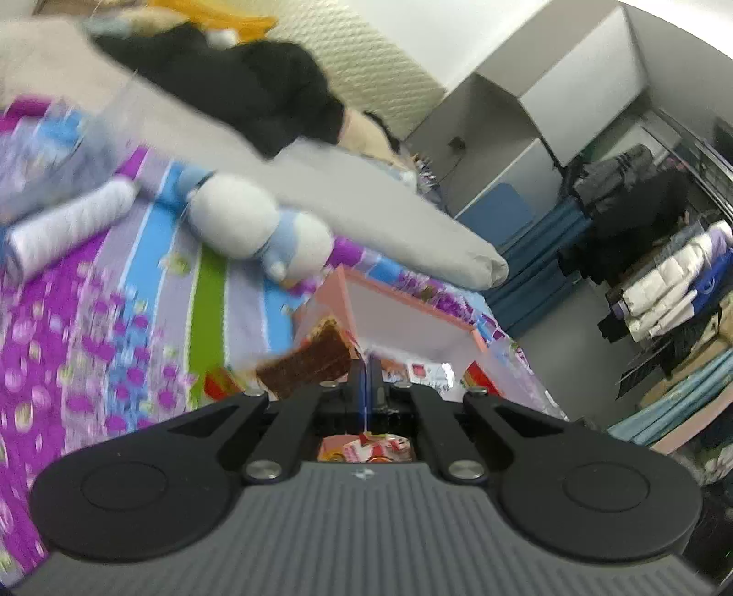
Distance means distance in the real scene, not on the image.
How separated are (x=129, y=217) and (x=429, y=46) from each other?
78.43 inches

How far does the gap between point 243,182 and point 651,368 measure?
5.799 feet

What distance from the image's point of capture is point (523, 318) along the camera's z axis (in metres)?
2.462

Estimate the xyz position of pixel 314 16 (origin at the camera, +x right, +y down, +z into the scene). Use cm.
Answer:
(-26.1, -138.0, 133.5)

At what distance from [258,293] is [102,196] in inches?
10.46

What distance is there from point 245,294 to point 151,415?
23.4 cm

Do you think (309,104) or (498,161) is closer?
(309,104)

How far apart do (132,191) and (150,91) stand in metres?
0.289

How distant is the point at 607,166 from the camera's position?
4.518ft

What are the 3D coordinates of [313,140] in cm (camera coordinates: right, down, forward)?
(-15.1, -41.9, 90.7)

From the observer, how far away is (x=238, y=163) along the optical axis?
590 mm

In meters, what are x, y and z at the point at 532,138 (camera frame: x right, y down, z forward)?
(1.032, -0.925, 1.816)

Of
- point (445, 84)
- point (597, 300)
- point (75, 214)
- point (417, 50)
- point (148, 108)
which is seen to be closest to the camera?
point (75, 214)

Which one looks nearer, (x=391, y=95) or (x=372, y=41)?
(x=372, y=41)

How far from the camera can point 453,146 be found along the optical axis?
2.216m

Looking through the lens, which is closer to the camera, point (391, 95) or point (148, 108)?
point (148, 108)

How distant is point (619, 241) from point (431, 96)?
138.1cm

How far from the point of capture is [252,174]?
0.603 meters

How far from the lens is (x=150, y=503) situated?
4.3 centimetres

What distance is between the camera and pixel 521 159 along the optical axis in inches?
74.42

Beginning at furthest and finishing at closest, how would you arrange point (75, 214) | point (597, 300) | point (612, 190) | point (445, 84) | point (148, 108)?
point (597, 300), point (445, 84), point (612, 190), point (148, 108), point (75, 214)

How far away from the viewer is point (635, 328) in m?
1.094

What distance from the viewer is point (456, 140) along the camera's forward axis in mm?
2184
